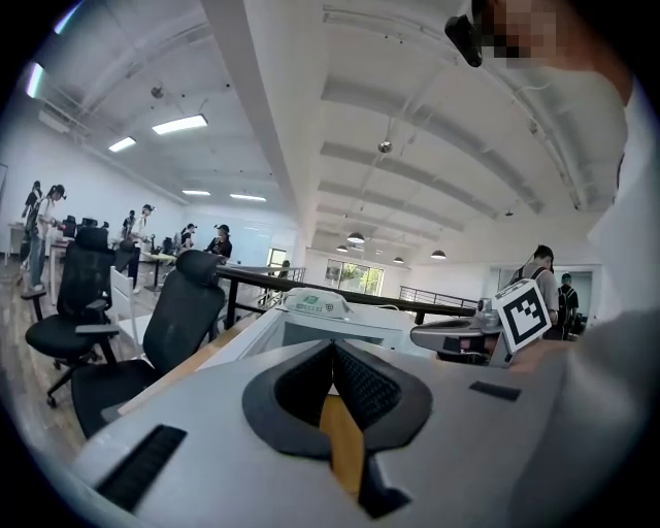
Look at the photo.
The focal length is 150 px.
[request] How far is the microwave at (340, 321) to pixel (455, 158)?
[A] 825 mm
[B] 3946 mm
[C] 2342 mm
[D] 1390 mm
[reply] B
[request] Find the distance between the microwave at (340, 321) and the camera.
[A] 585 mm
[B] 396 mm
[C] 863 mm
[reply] B
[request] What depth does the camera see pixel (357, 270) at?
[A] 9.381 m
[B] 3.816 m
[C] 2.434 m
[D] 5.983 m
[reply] D
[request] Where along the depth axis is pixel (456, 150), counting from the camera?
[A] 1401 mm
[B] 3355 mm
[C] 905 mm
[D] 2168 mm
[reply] D
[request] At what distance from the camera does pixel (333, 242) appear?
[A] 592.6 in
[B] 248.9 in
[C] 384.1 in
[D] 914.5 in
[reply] B
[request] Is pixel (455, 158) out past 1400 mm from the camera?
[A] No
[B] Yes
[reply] B
